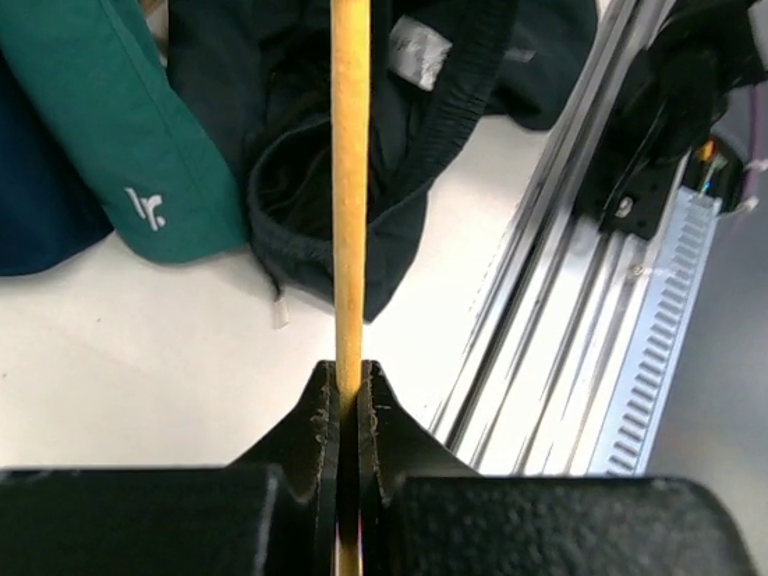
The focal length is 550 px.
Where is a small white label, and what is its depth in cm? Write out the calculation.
Position in the image: (418, 49)
Endpoints: (403, 77), (429, 26)
Apparent size = √((429 − 403)² + (77 − 26)²) = 57 px
Actual size ≈ 4.2 cm
Distance from the camera = focal length × actual size ÷ apparent size = 550 × 4.2 ÷ 57 = 40.5 cm
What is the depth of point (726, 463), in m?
0.397
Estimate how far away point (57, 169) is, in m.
0.327
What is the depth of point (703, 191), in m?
0.478
